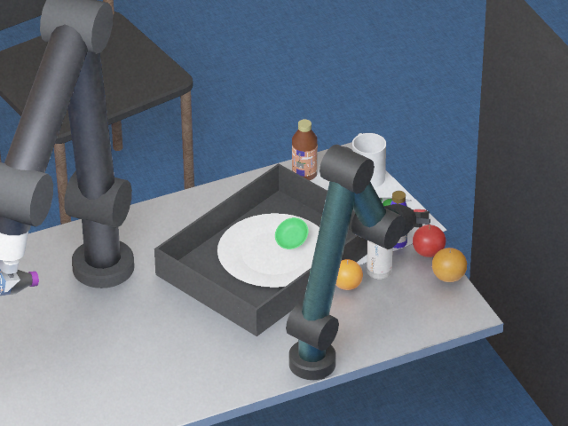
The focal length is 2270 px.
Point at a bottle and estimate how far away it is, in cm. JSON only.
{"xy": [304, 151], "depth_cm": 515.7}
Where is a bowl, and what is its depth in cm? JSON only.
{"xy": [291, 233], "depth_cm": 503.5}
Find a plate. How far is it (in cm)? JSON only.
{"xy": [262, 252], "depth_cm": 500.8}
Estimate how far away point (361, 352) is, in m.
4.77
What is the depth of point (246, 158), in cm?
639.0
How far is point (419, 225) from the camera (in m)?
4.78
